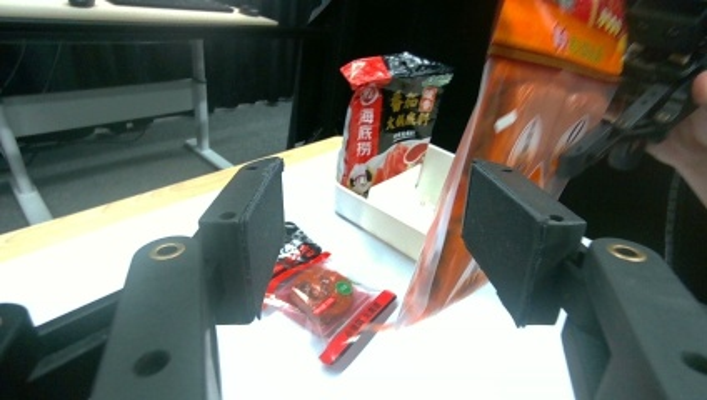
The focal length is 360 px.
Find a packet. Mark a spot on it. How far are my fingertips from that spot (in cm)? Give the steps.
Where the fingertips would meet: pixel (369, 184), depth: about 10.8 cm
Packet: pixel (396, 80), depth: about 41.7 cm
Forward = object depth - fingertip depth = 41.7 - 10.8 = 30.9 cm
Right of the fingertips: about 4.4 cm
Down from the fingertips: about -13.3 cm
Straight-line distance = sqrt(forward^2 + right^2 + down^2) = sqrt(30.9^2 + 4.4^2 + (-13.3)^2) = 33.9 cm
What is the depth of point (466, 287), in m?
0.217
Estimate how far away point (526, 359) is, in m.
0.343
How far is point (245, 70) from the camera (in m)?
2.404
